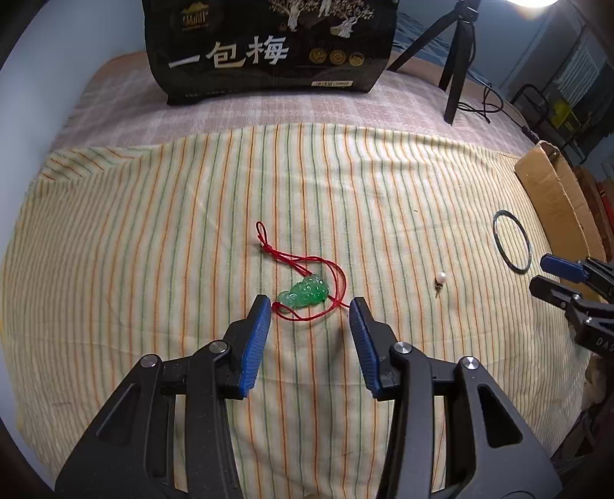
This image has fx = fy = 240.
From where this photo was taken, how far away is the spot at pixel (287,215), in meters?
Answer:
0.150 meters
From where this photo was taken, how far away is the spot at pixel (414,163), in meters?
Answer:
0.186 meters
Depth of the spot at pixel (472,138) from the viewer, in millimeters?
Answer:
236 millimeters
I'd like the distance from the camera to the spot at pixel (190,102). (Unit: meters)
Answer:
0.186 meters
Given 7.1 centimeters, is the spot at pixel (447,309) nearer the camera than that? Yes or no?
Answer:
No
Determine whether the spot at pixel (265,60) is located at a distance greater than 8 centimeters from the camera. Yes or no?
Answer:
Yes
